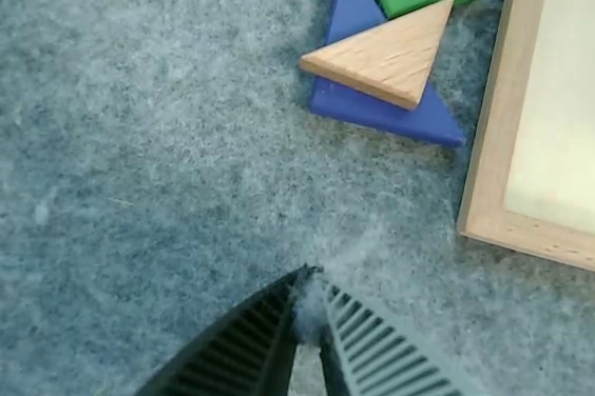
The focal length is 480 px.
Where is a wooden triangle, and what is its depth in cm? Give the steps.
Position in the image: (385, 61)
Opposite edges: (375, 28), (406, 107)
Span in the image = √((406 − 375)² + (107 − 28)²) = 85 px
Physical span ≈ 2.4 cm
Distance = focal length × physical span ÷ span in the image = 480 × 2.4 ÷ 85 = 13.6 cm
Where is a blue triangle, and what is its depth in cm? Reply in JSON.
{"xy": [429, 122], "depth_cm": 13.9}
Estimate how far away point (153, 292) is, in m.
0.13
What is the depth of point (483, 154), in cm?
13.9
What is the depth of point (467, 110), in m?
0.15
